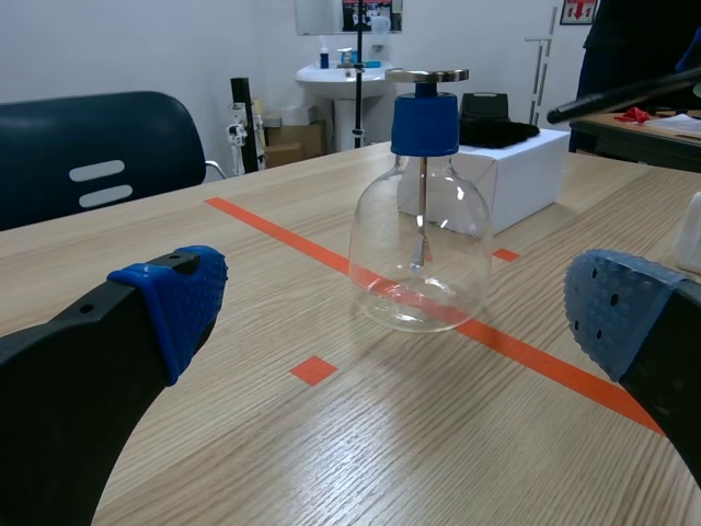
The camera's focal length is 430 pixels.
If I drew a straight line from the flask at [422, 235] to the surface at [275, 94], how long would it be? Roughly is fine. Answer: I get 263 centimeters.
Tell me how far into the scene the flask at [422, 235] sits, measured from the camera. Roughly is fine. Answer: The camera is 24 centimeters from the flask at [422, 235].
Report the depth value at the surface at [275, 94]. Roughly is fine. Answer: The camera is 260 centimeters from the surface at [275, 94].
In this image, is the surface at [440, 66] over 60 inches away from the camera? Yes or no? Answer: Yes
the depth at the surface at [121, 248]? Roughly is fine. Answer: Roughly 40 centimeters from the viewpoint.
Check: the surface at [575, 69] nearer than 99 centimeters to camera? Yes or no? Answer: No
